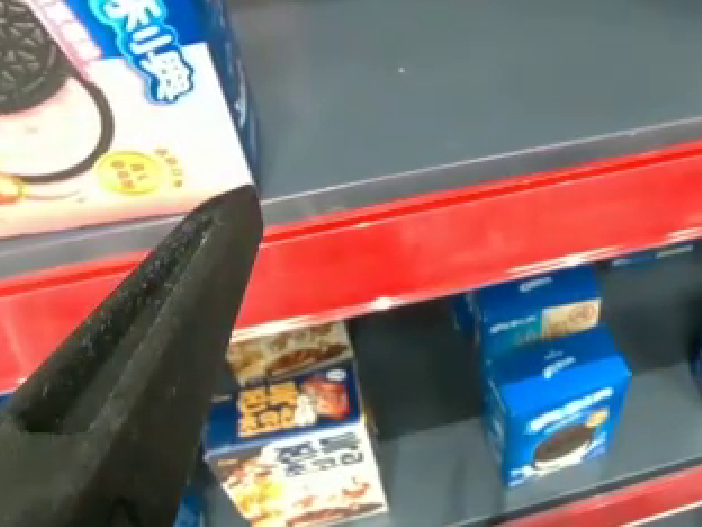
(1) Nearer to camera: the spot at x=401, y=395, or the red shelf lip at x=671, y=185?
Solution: the red shelf lip at x=671, y=185
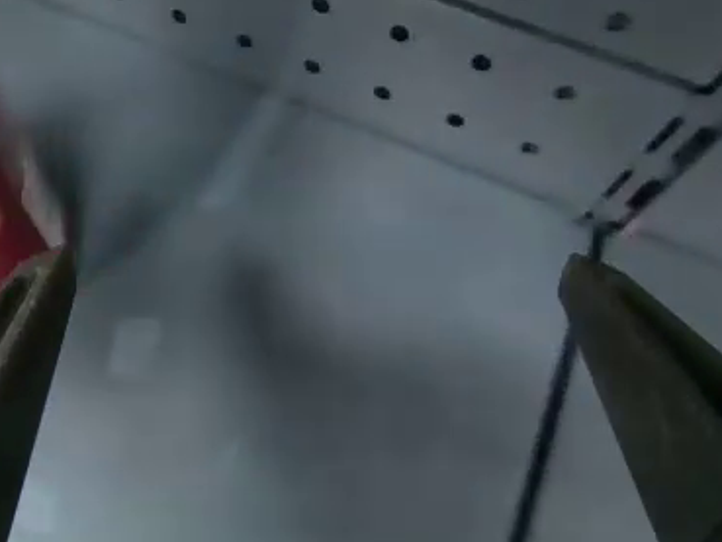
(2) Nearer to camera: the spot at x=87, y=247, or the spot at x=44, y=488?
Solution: the spot at x=44, y=488
